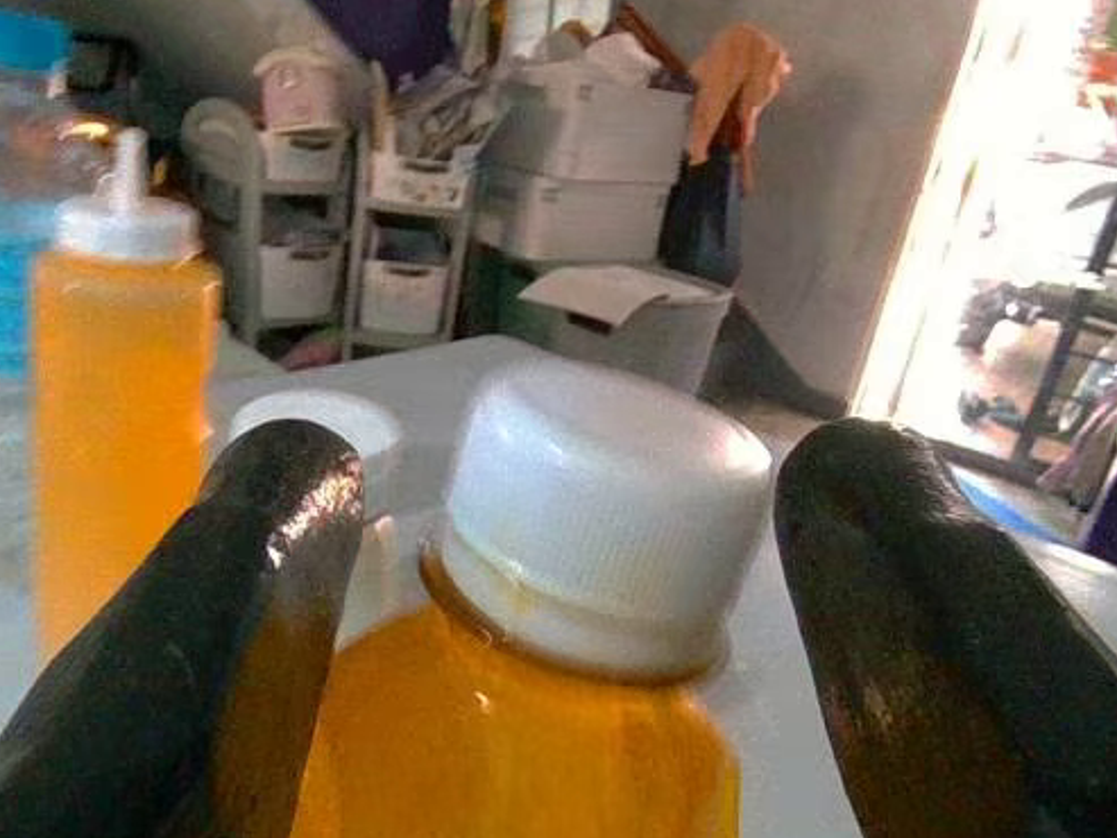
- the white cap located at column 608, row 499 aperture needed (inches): 1.1
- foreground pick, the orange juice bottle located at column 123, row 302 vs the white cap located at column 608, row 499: white cap
